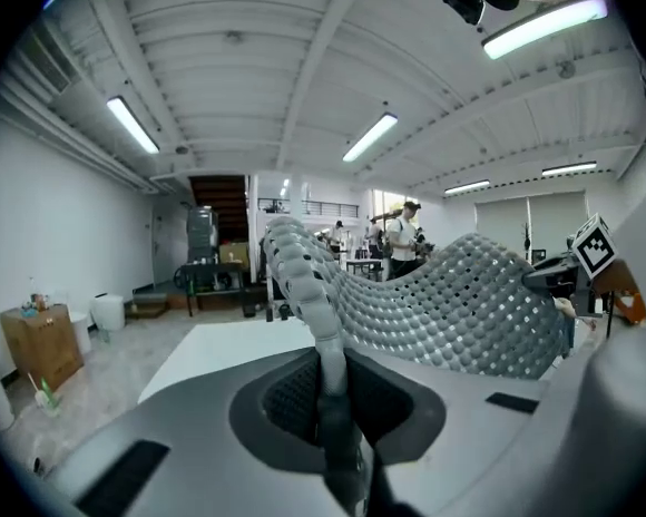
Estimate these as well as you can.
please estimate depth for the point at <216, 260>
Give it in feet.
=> 9.0
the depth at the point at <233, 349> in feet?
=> 2.2
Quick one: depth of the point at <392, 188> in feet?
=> 13.0
